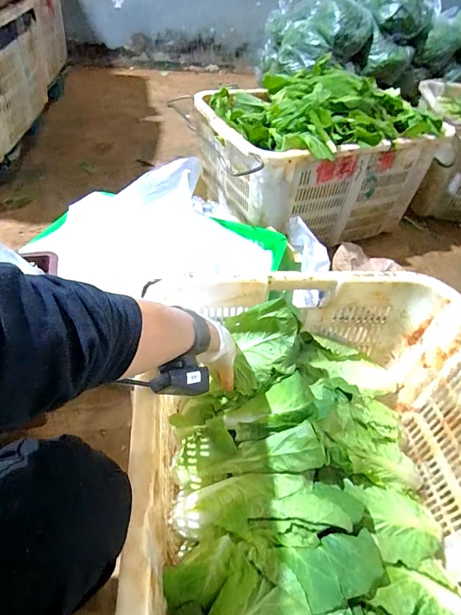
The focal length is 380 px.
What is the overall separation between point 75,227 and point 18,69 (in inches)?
25.47

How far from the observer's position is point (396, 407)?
26.83 inches

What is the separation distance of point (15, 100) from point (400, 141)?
1181mm

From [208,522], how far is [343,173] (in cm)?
90.7

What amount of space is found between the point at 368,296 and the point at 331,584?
0.396 meters

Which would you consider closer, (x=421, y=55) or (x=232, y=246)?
(x=232, y=246)

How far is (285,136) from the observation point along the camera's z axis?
0.960 metres

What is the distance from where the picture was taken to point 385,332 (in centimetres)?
67.4

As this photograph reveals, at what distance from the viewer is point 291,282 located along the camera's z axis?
1.905 feet

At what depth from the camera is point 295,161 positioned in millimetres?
938

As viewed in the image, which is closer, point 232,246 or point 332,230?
point 232,246

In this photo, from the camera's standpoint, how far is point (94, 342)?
0.270m

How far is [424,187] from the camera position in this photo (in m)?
1.405

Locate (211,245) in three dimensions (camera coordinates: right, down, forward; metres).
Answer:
(-0.052, -0.168, 1.029)

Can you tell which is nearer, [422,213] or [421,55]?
[422,213]

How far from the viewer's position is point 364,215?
1.224 m

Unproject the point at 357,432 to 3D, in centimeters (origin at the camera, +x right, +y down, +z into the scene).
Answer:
(19.0, 18.6, 57.0)

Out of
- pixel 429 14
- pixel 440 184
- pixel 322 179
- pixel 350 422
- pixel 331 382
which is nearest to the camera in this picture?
pixel 350 422

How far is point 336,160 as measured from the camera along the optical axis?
100.0cm

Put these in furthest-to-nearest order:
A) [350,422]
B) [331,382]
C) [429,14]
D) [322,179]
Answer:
[429,14] → [322,179] → [331,382] → [350,422]

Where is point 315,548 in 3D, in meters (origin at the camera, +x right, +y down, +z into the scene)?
(0.101, 0.288, 0.454)

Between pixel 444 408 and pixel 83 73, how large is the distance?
2.415 metres

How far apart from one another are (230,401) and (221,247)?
1.751 feet
